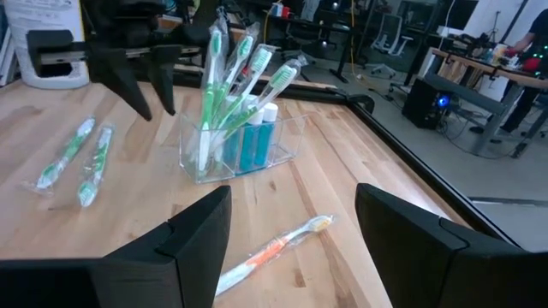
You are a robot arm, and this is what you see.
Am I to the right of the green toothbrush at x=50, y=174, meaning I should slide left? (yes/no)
Yes

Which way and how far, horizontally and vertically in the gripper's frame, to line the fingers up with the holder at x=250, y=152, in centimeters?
4.2 left and 8.3 down

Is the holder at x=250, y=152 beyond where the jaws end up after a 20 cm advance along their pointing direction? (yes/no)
Yes

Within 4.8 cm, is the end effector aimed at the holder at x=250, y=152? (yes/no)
No

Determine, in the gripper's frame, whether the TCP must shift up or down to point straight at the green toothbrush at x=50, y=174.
down

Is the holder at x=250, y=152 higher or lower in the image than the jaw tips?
Higher

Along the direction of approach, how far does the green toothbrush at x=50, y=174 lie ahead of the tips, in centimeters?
19.1

